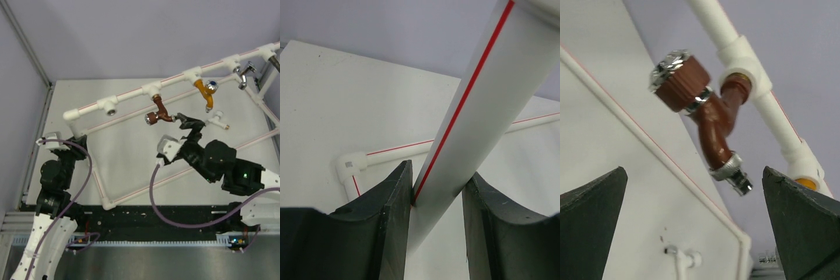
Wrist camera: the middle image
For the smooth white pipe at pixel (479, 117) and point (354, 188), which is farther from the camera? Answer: point (354, 188)
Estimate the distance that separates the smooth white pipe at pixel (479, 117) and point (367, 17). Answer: 590 millimeters
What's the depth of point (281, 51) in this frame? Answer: 585 millimeters
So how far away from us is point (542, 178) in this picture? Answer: 506 millimeters
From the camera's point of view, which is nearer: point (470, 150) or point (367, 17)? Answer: point (470, 150)
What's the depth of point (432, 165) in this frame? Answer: 109 millimeters
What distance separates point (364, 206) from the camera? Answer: 80 millimeters
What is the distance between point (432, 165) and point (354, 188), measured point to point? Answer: 292 millimeters
